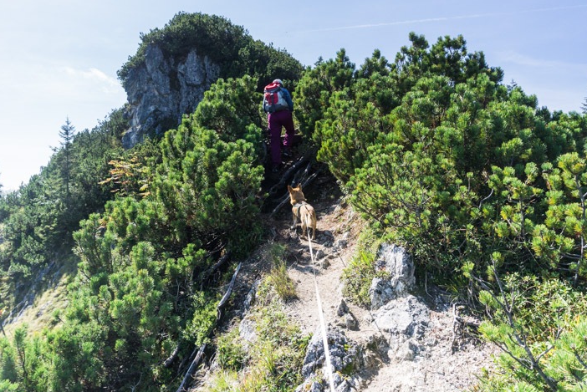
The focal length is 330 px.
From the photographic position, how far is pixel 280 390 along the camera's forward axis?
4163mm

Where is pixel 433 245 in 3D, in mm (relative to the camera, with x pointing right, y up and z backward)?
(2038, -719, -4737)

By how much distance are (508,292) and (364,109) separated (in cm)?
463

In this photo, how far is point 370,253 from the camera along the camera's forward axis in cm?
544

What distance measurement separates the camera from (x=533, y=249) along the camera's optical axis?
4.00m

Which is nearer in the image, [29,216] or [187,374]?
[187,374]

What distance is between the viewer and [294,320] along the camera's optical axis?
5.09 m

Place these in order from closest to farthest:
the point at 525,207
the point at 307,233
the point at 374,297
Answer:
1. the point at 525,207
2. the point at 374,297
3. the point at 307,233

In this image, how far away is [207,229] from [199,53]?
17.2 metres

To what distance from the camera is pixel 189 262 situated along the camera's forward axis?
639 centimetres

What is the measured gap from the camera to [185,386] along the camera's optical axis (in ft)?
17.0

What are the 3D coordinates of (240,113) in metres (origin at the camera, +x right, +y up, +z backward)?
(-1.65, 2.58, -10.20)

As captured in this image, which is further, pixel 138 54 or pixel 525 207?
pixel 138 54

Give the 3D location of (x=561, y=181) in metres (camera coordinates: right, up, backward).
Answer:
(3.32, 0.18, -4.05)

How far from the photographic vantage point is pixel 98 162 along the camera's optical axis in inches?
763

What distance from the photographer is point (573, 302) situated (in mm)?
3637

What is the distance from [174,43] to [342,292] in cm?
2081

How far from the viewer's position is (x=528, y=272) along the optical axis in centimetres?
416

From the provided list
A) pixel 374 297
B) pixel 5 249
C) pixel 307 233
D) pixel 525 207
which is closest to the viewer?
pixel 525 207

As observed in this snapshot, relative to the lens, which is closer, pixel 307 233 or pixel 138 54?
pixel 307 233

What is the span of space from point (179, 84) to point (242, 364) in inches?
784

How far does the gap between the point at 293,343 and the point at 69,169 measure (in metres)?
22.1

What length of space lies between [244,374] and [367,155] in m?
4.64
